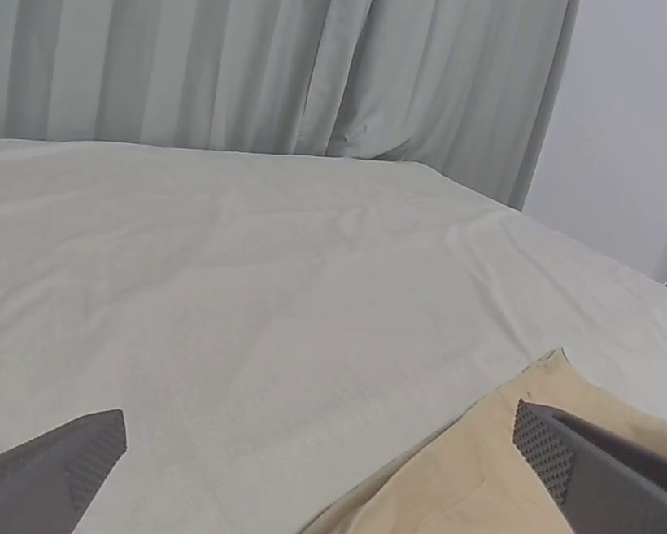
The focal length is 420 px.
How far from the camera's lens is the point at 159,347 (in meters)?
0.40

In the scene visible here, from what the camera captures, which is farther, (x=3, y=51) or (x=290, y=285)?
(x=3, y=51)

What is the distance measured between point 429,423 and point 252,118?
3.563 ft

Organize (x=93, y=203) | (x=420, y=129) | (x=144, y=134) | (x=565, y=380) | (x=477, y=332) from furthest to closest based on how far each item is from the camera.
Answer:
(x=420, y=129) → (x=144, y=134) → (x=93, y=203) → (x=477, y=332) → (x=565, y=380)

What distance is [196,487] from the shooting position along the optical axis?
28.3cm

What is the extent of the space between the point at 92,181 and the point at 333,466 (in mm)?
689

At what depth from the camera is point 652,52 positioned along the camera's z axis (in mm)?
1537

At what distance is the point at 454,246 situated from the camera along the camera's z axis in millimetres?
871

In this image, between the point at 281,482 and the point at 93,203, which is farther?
the point at 93,203

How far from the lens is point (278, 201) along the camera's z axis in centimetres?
87.1

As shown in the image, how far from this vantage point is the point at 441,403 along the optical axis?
1.406ft

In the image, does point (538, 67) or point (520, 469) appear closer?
point (520, 469)

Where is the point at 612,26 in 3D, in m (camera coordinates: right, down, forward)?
(1.377, -1.111, 1.622)

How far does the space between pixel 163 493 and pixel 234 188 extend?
2.335ft

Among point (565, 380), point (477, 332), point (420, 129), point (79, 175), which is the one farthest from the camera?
point (420, 129)

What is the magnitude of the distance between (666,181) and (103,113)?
90.74 inches

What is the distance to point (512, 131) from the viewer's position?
1881 mm

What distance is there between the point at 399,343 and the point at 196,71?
3.112 feet

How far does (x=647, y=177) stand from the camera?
1718mm

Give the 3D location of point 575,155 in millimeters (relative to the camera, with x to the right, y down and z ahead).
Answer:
(1233, -528, 1924)

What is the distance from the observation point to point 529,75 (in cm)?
175.2

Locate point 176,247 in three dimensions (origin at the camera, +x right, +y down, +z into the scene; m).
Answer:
(-0.226, -0.026, 0.585)

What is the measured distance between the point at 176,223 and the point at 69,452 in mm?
630
